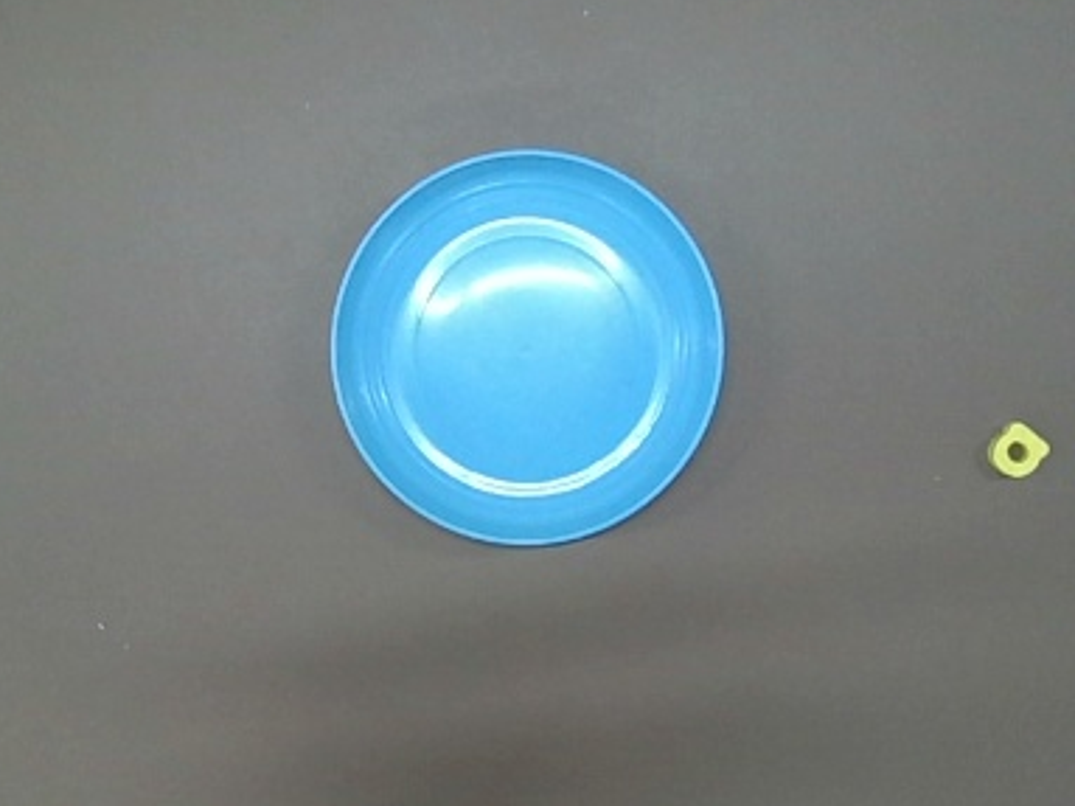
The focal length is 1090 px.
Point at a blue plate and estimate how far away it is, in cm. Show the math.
Location: (526, 338)
Edges: (527, 153), (527, 543)
Size in the image = 543 − 153 = 390 px
Actual size ≈ 19.8 cm
Depth = focal length × actual size ÷ size in the image = 1090 × 19.8 ÷ 390 = 55.3 cm
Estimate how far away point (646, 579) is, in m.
0.583
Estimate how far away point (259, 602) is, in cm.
59.6
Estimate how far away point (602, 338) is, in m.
0.563
